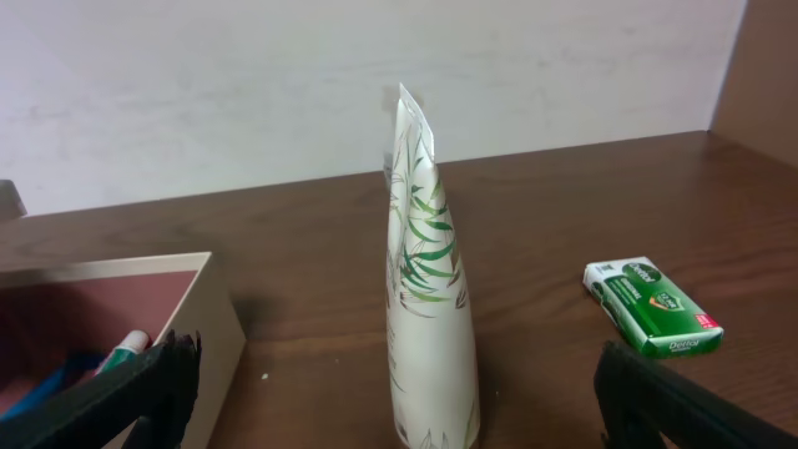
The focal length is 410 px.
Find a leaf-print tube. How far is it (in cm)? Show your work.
Location: (430, 329)
Opposite edges: (388, 270), (461, 265)
Span in pixels = √((461 − 388)² + (270 − 265)²) = 73 px
True span ≈ 3.2 cm
Distance = focal length × true span / span in pixels = 410 × 3.2 / 73 = 18.0 cm
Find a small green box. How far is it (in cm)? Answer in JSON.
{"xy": [666, 326], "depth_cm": 27.4}
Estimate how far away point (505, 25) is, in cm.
51.5
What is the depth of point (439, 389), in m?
0.19
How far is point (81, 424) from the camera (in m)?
0.06
